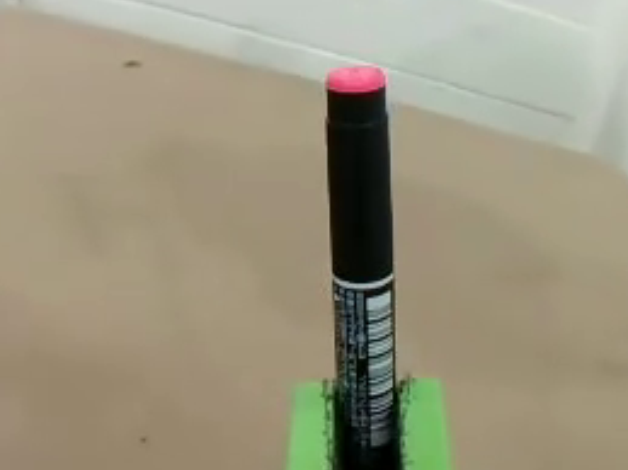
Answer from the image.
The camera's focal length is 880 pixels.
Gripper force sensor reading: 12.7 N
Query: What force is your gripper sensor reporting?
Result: My gripper force sensor is reporting 12.7 N.
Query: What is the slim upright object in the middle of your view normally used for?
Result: It is normally used for writing or marking on surfaces.
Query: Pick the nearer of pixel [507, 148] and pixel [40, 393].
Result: Pixel [40, 393].
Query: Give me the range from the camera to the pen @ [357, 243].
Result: Roughly 124 millimeters.
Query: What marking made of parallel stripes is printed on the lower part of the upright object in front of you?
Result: A barcode
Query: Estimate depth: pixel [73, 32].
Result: Roughly 698 millimeters.
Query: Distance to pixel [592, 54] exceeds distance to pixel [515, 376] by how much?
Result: Roughly 1213 millimeters.
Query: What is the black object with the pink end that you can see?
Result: It is a marker pen.
